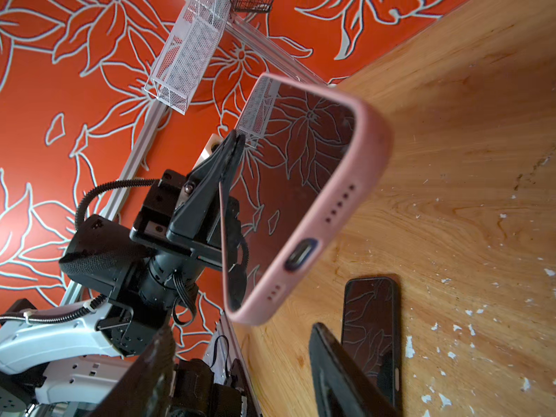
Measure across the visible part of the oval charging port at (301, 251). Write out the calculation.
Real size: about 1.1 cm
Edges: (288, 270), (312, 238)
Size in the image = sqrt((312 - 288)^2 + (270 - 238)^2) = 40 px
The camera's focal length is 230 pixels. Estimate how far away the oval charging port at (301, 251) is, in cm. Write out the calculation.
Depth = focal length * real size / size in the image = 230 * 1.1 / 40 = 6.3 cm
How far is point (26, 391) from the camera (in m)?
0.324
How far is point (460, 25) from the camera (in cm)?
35.9
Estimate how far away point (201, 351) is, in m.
0.748
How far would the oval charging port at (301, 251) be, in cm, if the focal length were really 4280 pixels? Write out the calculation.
Depth = focal length * real size / size in the image = 4280 * 1.1 / 40 = 117.7 cm
